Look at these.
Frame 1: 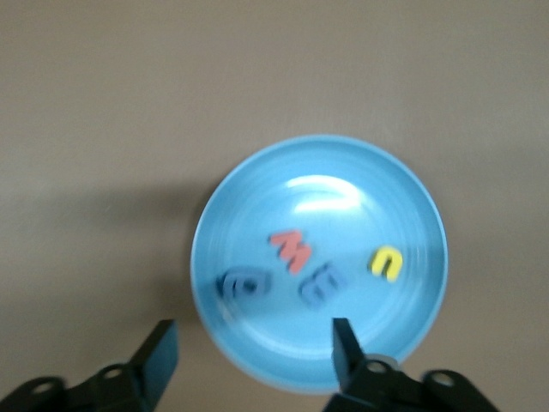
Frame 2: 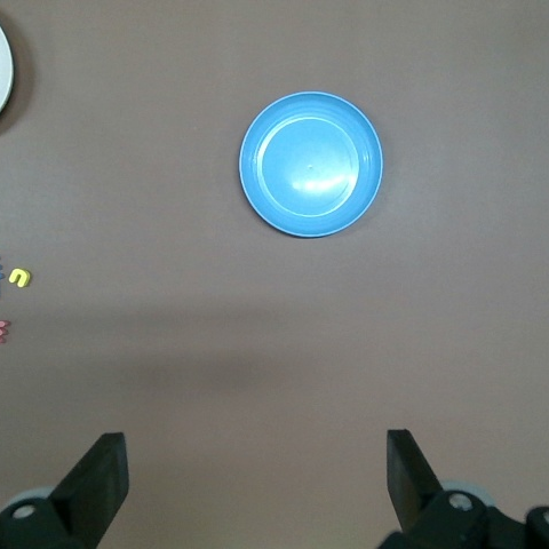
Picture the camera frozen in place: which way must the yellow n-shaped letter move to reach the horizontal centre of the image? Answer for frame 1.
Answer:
left
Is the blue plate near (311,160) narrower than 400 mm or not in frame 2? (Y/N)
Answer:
Y
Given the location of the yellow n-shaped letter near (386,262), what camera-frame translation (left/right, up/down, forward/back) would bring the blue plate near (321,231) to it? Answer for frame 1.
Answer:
right 54 mm, down 26 mm, forward 3 mm
